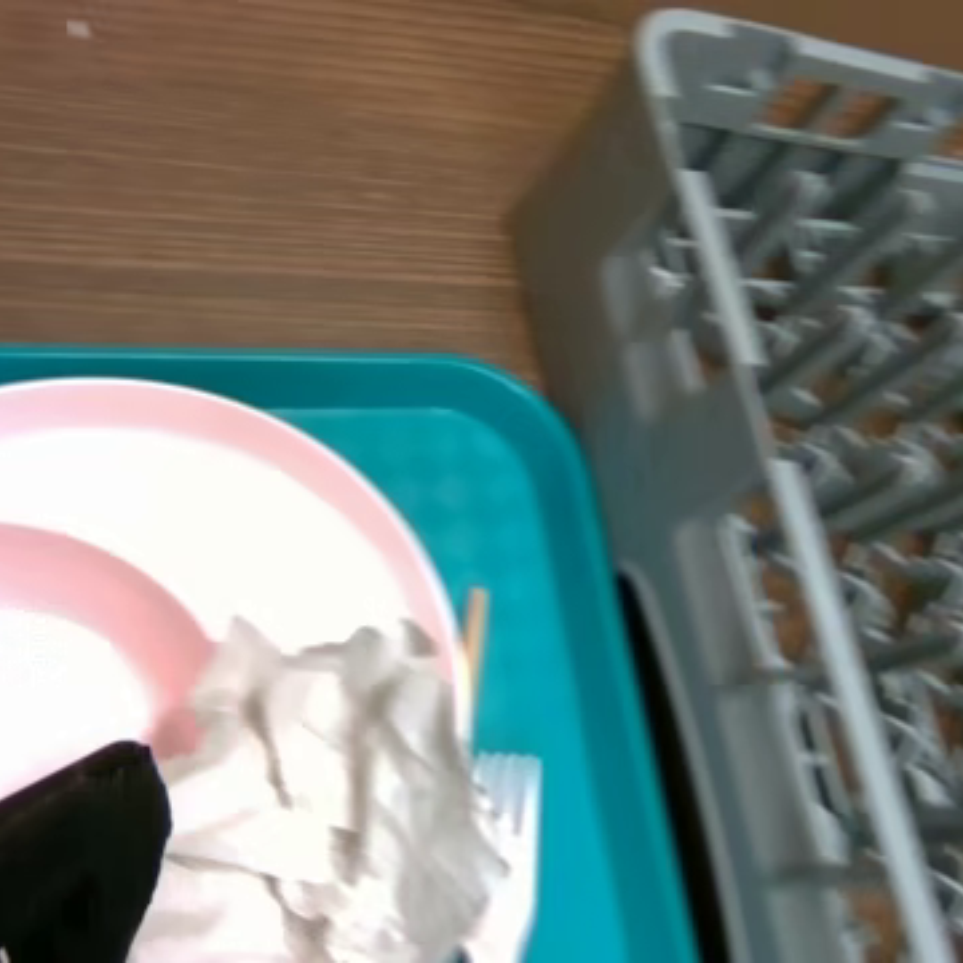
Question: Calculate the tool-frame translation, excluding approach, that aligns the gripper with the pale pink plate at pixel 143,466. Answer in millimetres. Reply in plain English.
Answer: The gripper should go 124 millimetres left and 31 millimetres down.

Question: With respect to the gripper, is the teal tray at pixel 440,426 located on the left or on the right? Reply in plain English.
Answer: The answer is left.

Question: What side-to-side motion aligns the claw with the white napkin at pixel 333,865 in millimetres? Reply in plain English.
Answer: Something like 49 millimetres left.

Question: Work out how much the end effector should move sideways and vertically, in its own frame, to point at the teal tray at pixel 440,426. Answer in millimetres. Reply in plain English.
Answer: To line the gripper up with the teal tray at pixel 440,426 in its own frame, it should move 50 millimetres left and 44 millimetres down.

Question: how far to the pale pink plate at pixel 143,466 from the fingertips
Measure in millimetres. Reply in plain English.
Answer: 198 millimetres.

